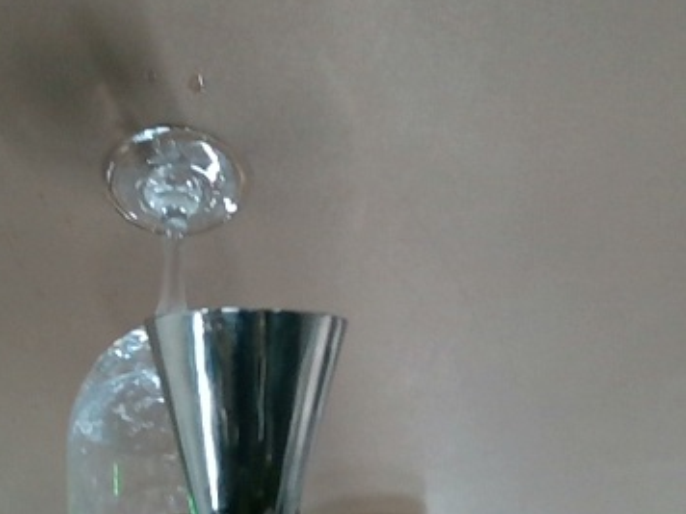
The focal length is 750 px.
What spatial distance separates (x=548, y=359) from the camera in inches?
21.09

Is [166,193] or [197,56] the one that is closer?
[197,56]

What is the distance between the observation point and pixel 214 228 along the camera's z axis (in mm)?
396

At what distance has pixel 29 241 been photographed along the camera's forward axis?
1.266ft

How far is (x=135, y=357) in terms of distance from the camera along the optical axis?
27.0 centimetres

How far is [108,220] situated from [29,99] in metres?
0.08

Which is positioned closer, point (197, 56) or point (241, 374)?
point (241, 374)

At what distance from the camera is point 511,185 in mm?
401

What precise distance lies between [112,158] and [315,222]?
0.362 feet

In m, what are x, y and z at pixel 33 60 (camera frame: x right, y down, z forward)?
(-0.129, -0.082, 0.308)

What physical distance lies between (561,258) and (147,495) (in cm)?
29.4

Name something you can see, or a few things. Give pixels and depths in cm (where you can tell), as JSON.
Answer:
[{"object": "glass", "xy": [124, 462]}, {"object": "jigger", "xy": [251, 405], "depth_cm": 13.8}]

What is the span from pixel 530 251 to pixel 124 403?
265 mm

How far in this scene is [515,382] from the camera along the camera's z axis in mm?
554

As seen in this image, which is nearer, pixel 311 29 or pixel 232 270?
pixel 311 29

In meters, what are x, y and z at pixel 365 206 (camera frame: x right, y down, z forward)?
(0.011, -0.026, 0.398)

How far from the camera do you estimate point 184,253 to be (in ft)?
1.33

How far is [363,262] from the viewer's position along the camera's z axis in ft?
1.42
